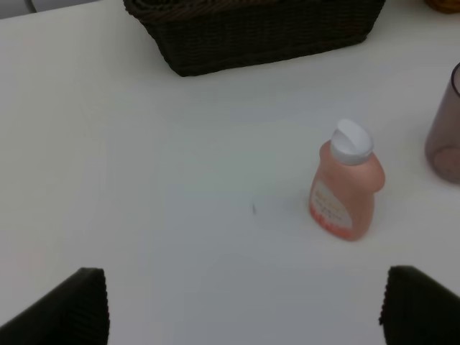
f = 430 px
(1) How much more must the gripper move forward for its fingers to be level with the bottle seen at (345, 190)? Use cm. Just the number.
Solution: 18.5
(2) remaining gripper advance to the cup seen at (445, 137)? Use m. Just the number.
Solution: 0.243
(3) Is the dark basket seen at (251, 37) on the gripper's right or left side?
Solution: right
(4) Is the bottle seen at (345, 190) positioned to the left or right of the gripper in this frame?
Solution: right
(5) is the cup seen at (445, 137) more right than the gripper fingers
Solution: yes
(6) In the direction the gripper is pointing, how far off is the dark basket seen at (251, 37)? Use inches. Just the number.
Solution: 14.9
